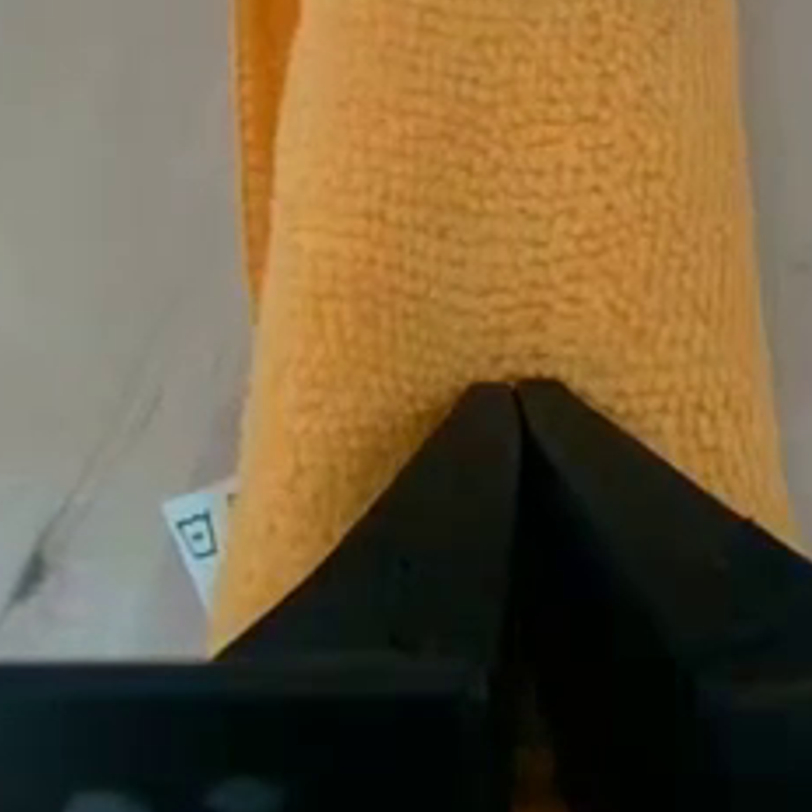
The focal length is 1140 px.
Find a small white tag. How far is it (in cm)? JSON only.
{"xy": [197, 512], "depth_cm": 13.0}
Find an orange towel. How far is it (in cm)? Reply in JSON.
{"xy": [484, 29], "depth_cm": 12.5}
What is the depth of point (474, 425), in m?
0.095
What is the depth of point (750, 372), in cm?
11.3
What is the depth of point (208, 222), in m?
0.142
